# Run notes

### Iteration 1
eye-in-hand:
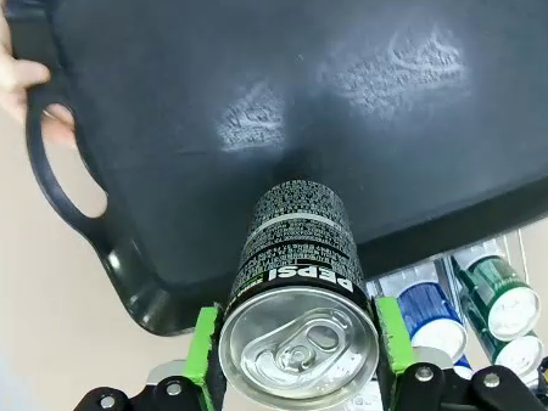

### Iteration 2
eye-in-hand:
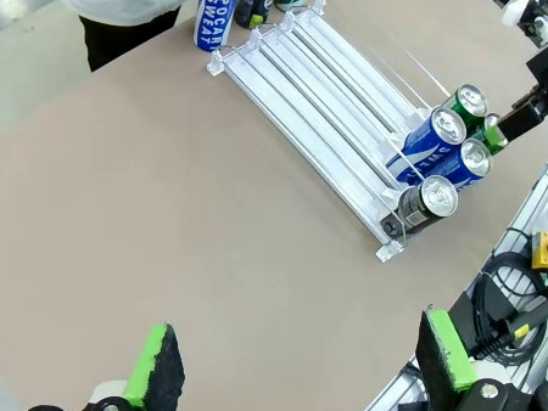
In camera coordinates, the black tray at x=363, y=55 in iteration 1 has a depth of 0.279 m.
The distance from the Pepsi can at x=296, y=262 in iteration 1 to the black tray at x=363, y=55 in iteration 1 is 0.189 m.
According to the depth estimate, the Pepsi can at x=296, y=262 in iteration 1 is 0.141 m from the camera.
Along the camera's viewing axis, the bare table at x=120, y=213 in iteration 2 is 0.532 m out.
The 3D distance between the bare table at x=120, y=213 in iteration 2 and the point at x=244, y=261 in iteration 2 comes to 0.168 m.
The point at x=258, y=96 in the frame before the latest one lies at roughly 0.293 m from the camera.
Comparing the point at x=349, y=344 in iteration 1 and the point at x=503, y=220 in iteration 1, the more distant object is the point at x=503, y=220 in iteration 1.
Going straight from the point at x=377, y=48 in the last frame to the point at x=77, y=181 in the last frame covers 0.536 m.
